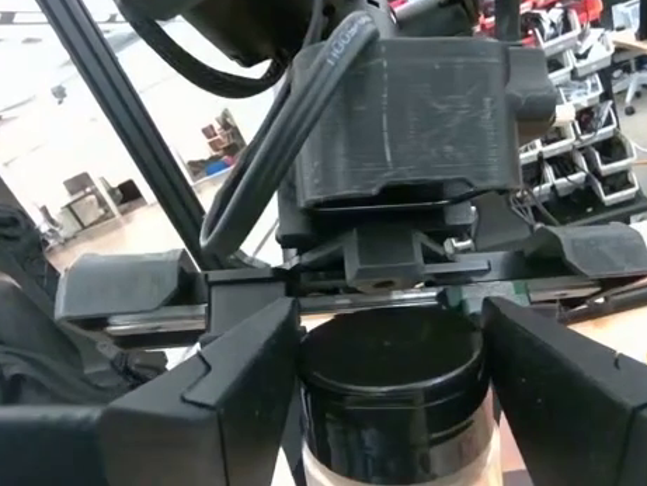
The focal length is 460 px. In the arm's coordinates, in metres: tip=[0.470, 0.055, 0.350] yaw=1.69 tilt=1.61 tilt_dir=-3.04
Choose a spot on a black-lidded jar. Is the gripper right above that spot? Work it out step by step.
Black-lidded jar: pixel (400, 426)
Where the gripper would land: (388, 314)
Gap right in the picture ≈ -0.003 m
Gap up in the picture ≈ -0.029 m
Picture right, in the arm's axes = (cos(yaw), sin(yaw)) = (cos(1.69), sin(1.69)) = (-0.119, 0.993)
Picture up, in the arm's axes = (-sin(yaw), cos(yaw)) = (-0.993, -0.119)
Move = gap right × picture right + gap up × picture up = -0.003 × (-0.119, 0.993) + (-0.029) × (-0.993, -0.119) = (0.029, 0.000) m
Goal = tip + move = (0.470, 0.055) + (0.029, 0.000) = (0.499, 0.055) m
Distance to move = √(0.029² + 0.000²) = 0.029 m
Lined up (within 0.02 m)? 0.029 ≥ 0.02, so no
